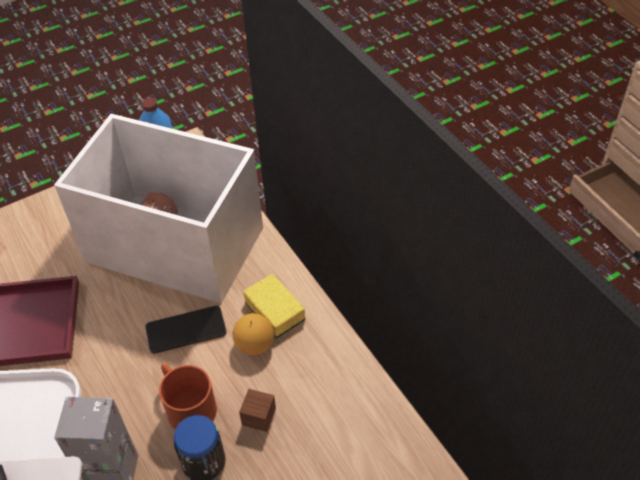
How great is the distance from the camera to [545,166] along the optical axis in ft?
9.792

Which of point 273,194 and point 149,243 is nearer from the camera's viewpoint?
point 149,243

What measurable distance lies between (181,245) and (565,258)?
67.9 centimetres

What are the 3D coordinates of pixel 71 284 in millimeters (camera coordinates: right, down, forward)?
(-481, 86, 1594)

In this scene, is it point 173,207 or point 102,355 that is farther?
point 173,207

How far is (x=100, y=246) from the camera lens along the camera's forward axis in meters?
1.566

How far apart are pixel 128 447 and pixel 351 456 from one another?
14.15 inches

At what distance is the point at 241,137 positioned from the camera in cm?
312.6

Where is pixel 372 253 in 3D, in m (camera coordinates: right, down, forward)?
(0.107, 0.028, 1.686)

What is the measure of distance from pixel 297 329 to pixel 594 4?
2.714 meters

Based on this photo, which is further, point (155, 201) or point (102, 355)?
point (155, 201)

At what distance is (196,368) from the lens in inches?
54.24

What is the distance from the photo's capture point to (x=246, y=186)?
1522 millimetres

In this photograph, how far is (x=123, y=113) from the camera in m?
3.232

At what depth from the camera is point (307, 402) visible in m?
1.420

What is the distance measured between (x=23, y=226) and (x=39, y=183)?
1.374m

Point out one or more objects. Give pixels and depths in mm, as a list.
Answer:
- phone [185,329]: 1514 mm
- sponge [275,304]: 1509 mm

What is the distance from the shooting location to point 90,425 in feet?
3.903
